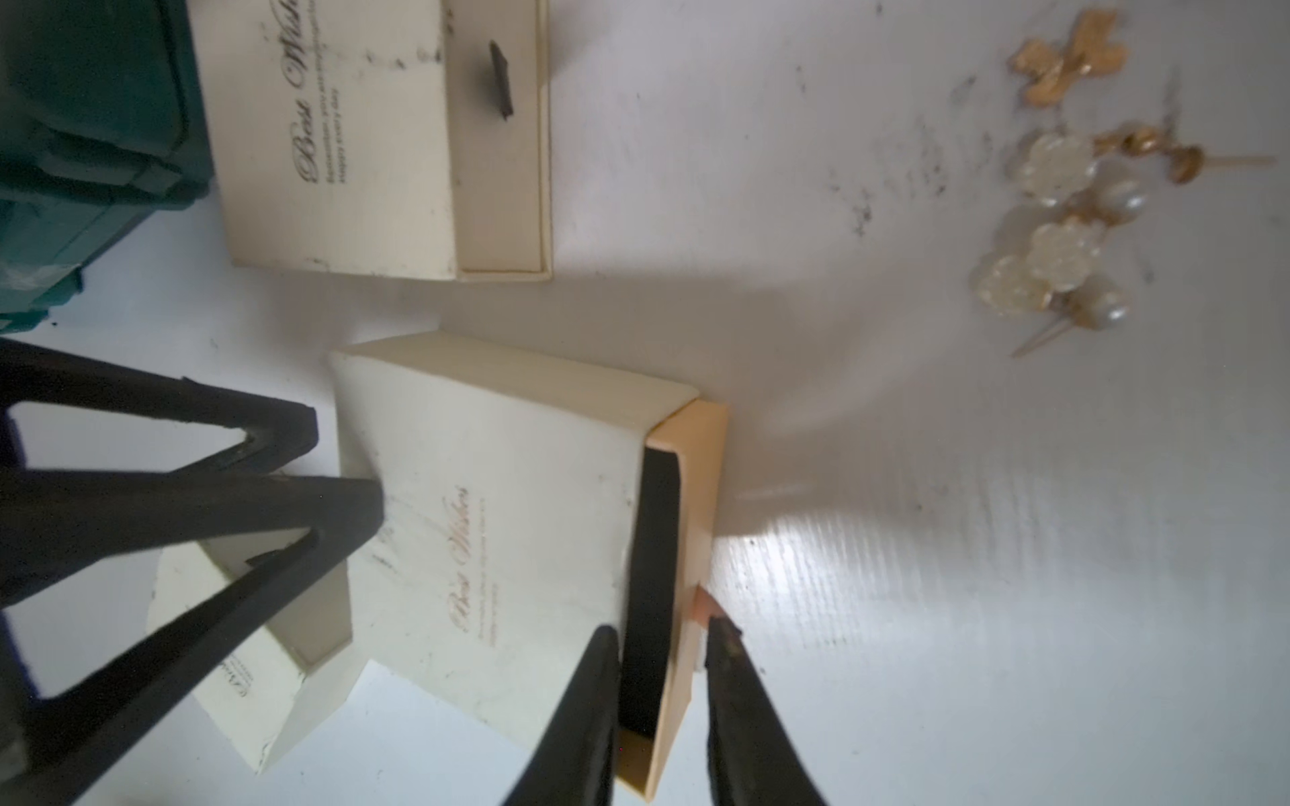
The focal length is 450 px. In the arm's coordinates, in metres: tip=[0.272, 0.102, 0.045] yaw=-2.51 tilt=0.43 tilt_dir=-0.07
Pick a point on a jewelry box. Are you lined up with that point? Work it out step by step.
Jewelry box: at (489, 504)
Where the gripper would land: (660, 637)
Gap right in the image ≈ -0.042 m
Gap up in the image ≈ 0.023 m
Image right, in the arm's axes = (cos(yaw), sin(yaw)) = (cos(-2.51), sin(-2.51)) = (-0.807, -0.590)
Image up, in the arm's axes = (-sin(yaw), cos(yaw)) = (0.590, -0.807)
Move = gap right * image right + gap up * image up = -0.042 * (-0.807, -0.590) + 0.023 * (0.590, -0.807) = (0.047, 0.006) m
New position = tip + move = (0.272, 0.102) + (0.047, 0.006) = (0.319, 0.108) m
Length of the move = sqrt(0.047^2 + 0.006^2) = 0.047 m
Lined up (within 0.02 m)? 0.047 >= 0.02, so no
